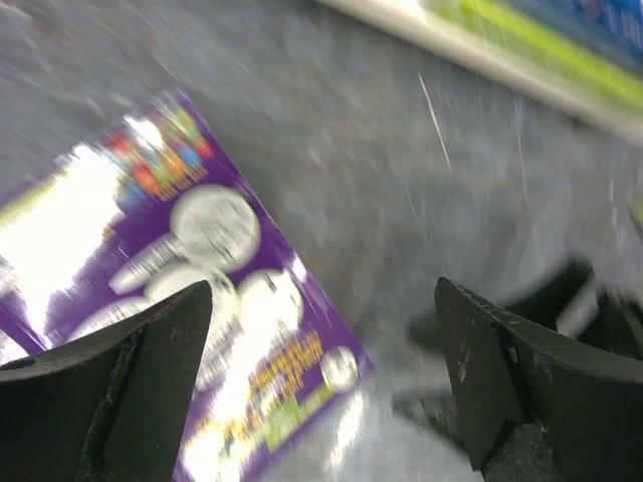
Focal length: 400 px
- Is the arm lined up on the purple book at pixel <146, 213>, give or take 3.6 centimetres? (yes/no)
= No
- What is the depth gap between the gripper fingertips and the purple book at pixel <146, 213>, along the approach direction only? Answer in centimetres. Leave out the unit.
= 5.3
